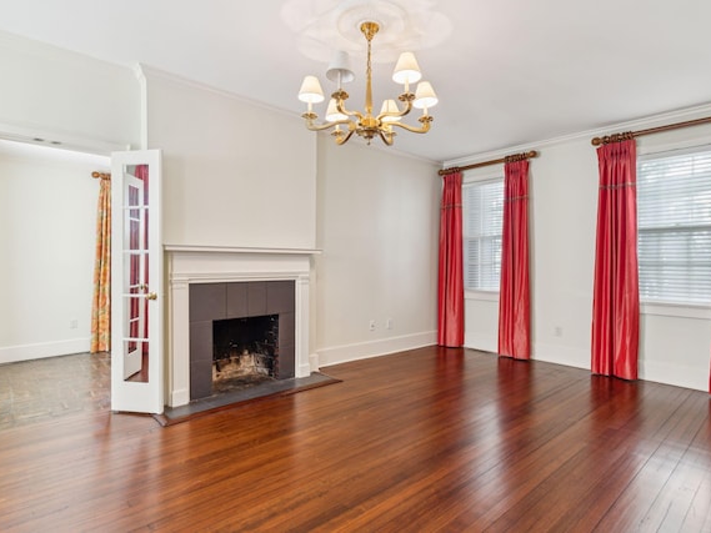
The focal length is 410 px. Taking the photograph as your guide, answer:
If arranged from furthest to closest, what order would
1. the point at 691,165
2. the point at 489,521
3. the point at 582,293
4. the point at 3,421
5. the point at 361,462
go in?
1. the point at 582,293
2. the point at 691,165
3. the point at 3,421
4. the point at 361,462
5. the point at 489,521

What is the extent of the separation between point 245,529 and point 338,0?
2.82 m

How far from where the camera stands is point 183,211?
11.6 ft

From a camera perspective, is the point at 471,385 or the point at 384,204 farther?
the point at 384,204

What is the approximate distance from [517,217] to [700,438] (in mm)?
3034

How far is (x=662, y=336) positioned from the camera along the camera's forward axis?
4.10m

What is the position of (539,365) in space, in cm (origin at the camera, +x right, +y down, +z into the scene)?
(224, 120, 489)

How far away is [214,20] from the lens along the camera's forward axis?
104 inches

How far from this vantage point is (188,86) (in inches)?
139

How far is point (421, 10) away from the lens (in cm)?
244

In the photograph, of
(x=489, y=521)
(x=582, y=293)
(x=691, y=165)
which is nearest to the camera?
(x=489, y=521)

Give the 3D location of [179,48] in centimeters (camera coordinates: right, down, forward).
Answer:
(-127, -158, 299)

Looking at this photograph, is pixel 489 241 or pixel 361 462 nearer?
pixel 361 462

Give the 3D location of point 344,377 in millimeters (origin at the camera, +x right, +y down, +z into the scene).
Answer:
(-116, 1191, 4373)

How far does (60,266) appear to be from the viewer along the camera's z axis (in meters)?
5.53

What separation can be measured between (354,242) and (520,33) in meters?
2.97

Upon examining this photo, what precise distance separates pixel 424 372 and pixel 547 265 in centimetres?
211

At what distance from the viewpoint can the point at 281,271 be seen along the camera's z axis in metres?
4.18

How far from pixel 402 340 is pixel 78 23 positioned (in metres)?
4.69

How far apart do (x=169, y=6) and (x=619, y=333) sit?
4904mm

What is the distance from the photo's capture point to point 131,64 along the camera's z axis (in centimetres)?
327

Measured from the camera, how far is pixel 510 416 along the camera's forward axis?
128 inches

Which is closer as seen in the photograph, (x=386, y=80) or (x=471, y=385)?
(x=386, y=80)
